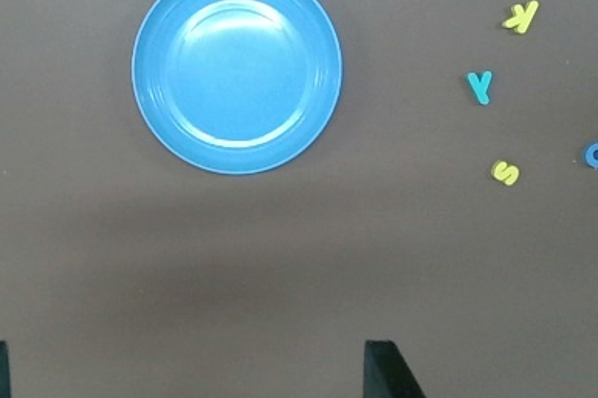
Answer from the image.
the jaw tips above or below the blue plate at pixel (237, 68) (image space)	below
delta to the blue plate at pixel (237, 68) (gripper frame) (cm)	right 2.1 / up 8.2 / forward 42.5
